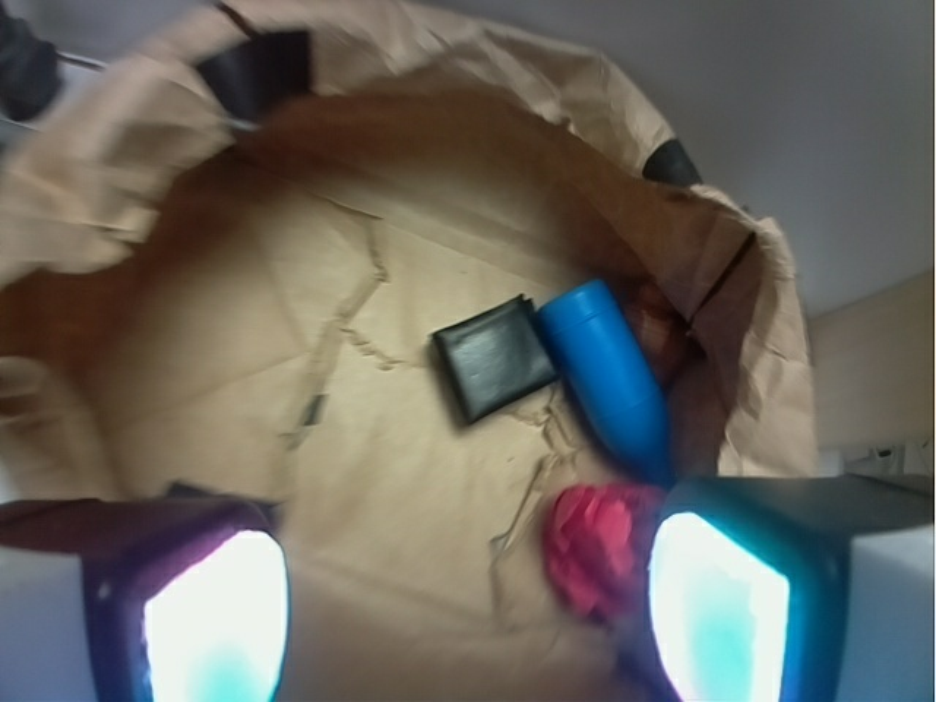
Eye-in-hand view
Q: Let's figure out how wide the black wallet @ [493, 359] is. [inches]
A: 2.1
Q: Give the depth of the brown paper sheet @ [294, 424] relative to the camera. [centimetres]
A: 23.8
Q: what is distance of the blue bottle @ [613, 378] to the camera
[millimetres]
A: 235
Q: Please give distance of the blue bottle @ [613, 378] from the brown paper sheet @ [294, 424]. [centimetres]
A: 15.9
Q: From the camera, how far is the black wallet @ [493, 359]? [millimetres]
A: 243
